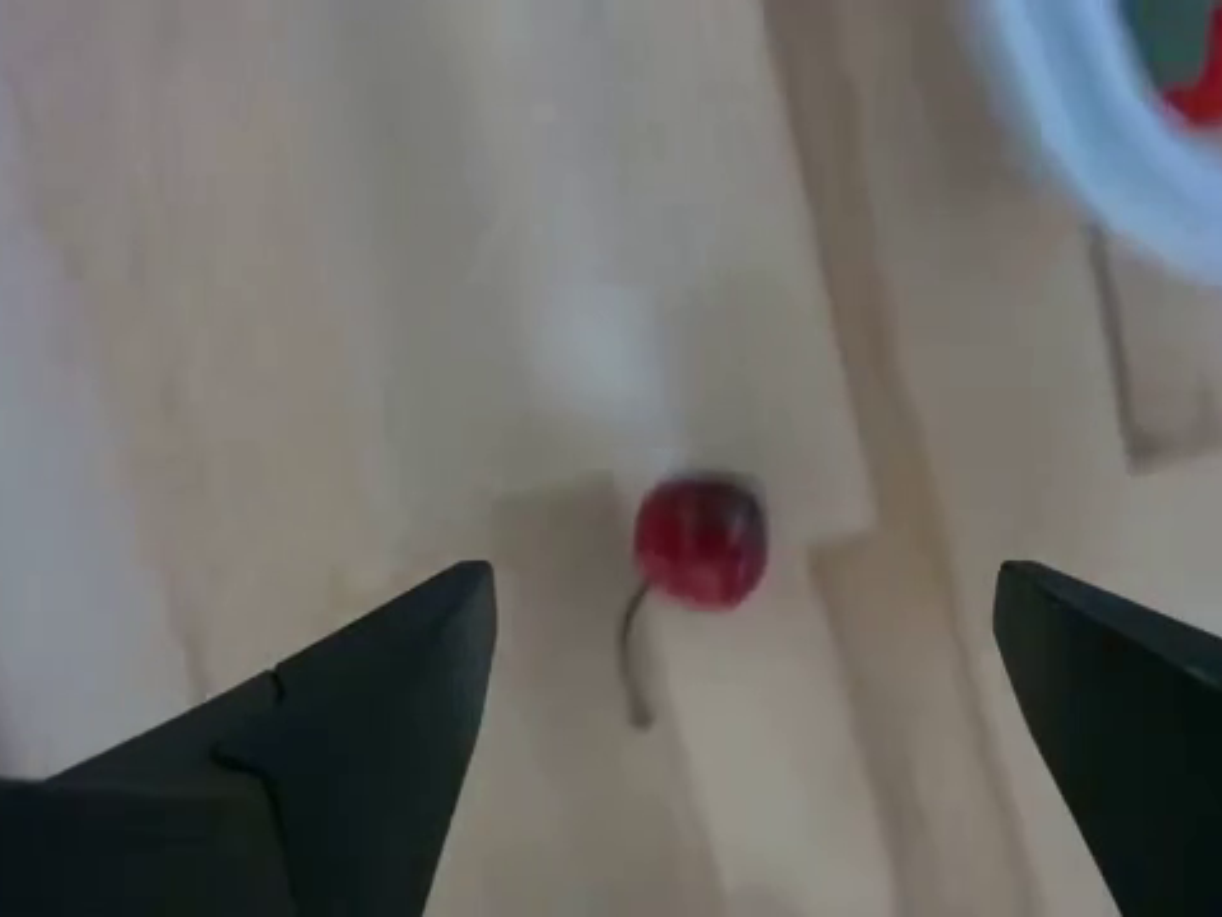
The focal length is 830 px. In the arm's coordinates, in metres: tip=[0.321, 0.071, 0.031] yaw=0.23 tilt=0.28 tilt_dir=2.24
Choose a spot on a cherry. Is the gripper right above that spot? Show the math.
Cherry: pixel (701, 541)
Where the gripper would land: (779, 542)
Gap right in the image ~ -0.012 m
Gap up in the image ~ 0.002 m
Image right, in the arm's axes = (cos(yaw), sin(yaw)) = (cos(0.23), sin(0.23)) = (0.974, 0.228)
Image up, in the arm's axes = (-sin(yaw), cos(yaw)) = (-0.228, 0.974)
Move = gap right * image right + gap up * image up = -0.012 * (0.974, 0.228) + 0.002 * (-0.228, 0.974) = (-0.012, -0.001) m
Target = tip + move = (0.321, 0.071) + (-0.012, -0.001) = (0.309, 0.070) m
Distance to move = sqrt((-0.012)**2 + (-0.001)**2) = 0.012 m
Lined up (within 0.02 m)? 0.012 < 0.02, so yes
